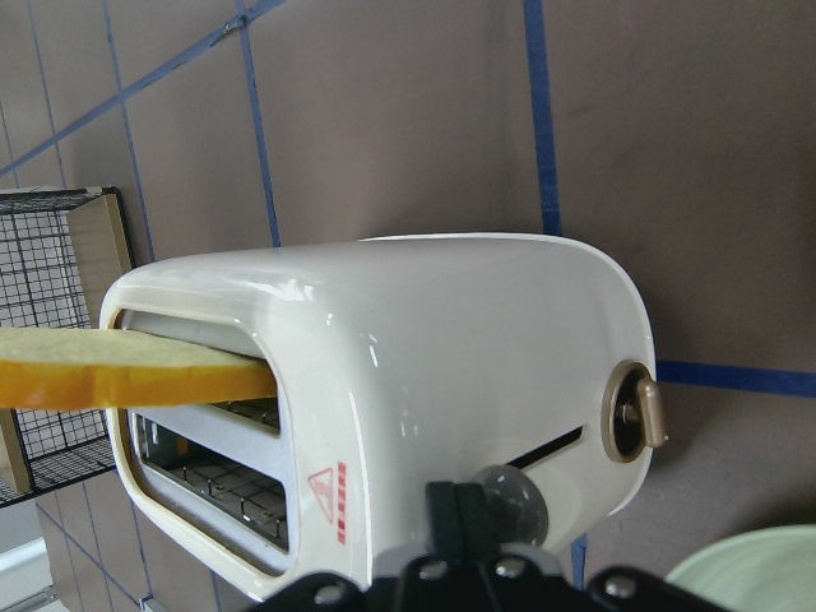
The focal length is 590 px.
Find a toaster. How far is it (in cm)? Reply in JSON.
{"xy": [446, 356], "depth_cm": 17.4}
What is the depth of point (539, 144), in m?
0.286
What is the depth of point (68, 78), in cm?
70.4
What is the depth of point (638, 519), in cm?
28.9
